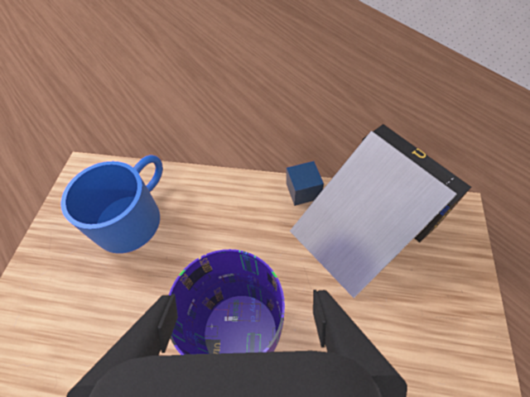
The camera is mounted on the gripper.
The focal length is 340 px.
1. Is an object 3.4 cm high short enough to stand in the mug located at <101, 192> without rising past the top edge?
Yes
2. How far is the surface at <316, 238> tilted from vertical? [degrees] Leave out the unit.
50
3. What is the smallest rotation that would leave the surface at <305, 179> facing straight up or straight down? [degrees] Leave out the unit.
0
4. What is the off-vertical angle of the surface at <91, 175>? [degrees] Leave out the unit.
0
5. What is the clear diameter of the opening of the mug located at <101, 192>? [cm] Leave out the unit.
7.9
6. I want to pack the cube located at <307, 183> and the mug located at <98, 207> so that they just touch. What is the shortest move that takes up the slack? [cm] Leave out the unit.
16.0
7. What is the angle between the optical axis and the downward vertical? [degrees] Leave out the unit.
32
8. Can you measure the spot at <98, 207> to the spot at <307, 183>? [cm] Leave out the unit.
26.9
